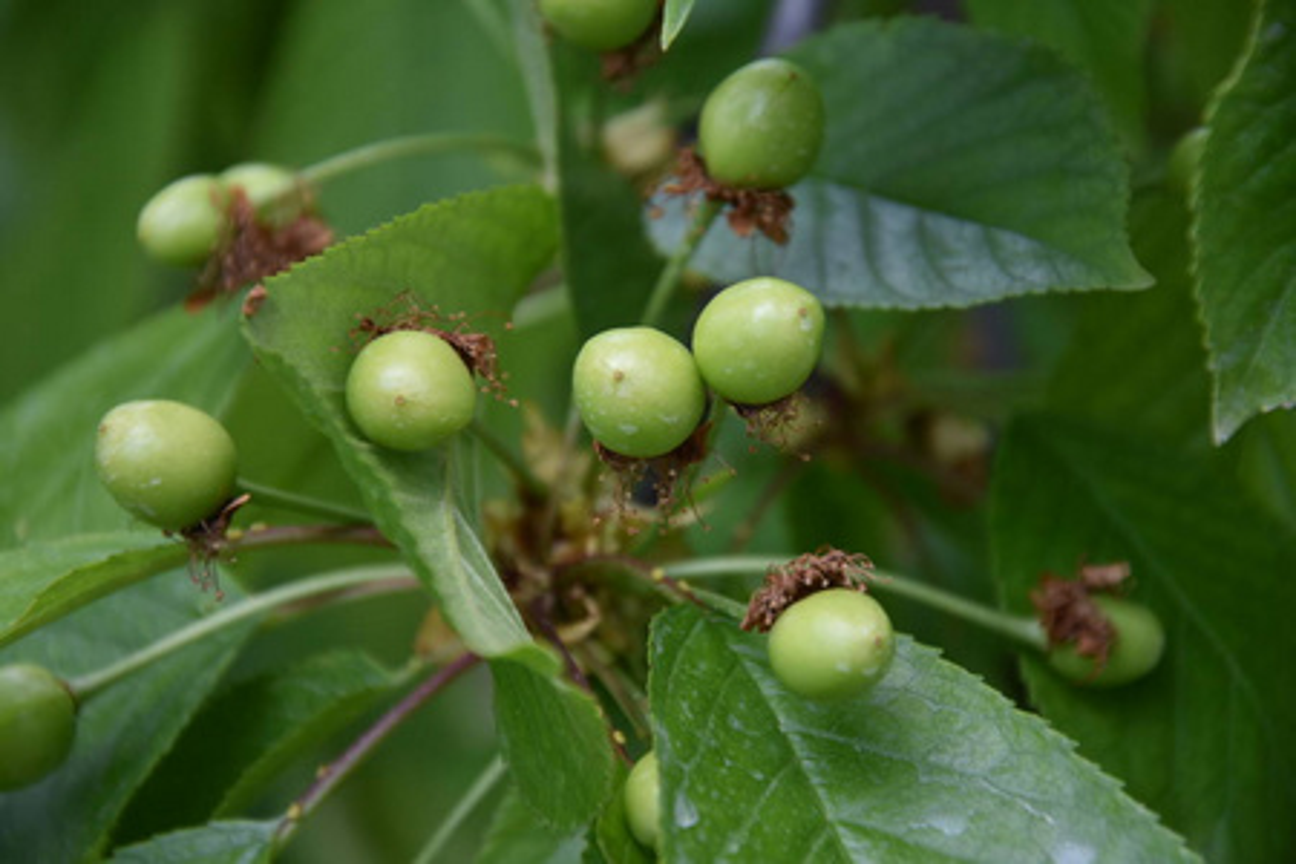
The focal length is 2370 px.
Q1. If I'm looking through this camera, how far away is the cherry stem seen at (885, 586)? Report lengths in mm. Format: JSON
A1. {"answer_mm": 182}

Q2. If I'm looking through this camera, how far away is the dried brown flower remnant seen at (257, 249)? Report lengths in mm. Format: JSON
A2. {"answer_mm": 199}

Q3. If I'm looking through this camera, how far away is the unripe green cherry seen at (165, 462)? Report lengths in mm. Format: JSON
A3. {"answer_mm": 165}

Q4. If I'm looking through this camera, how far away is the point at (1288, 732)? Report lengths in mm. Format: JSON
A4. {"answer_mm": 193}

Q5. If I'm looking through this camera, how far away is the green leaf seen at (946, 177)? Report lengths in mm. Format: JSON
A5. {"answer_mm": 196}

